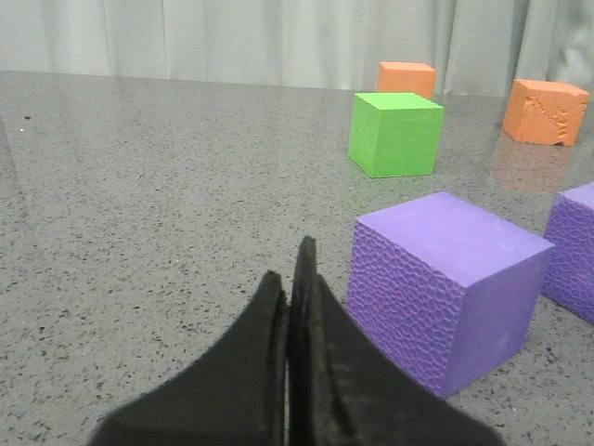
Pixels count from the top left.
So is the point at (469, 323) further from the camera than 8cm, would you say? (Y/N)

Y

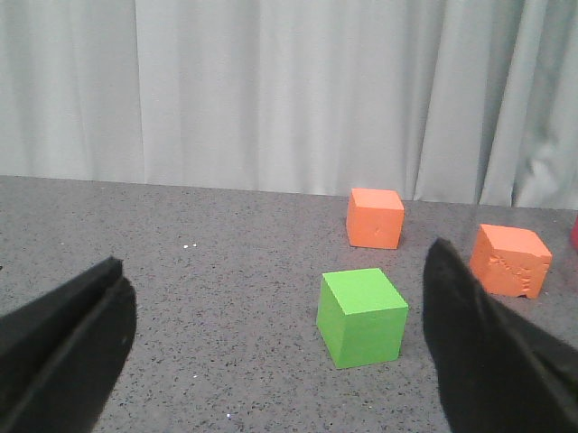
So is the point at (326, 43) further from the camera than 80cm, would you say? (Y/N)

N

